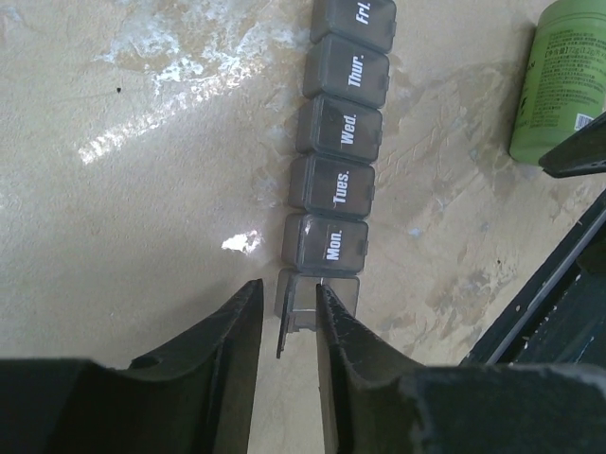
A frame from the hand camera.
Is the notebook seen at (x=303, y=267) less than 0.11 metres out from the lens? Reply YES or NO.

This image doesn't seem to have a notebook in it.

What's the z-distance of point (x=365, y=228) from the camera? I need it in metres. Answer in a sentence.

Its depth is about 0.189 metres.

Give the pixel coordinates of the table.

(x=142, y=188)

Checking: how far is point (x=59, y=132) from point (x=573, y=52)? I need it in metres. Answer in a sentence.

It comes to 0.299 metres.

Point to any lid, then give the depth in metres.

(x=282, y=318), 0.182 metres

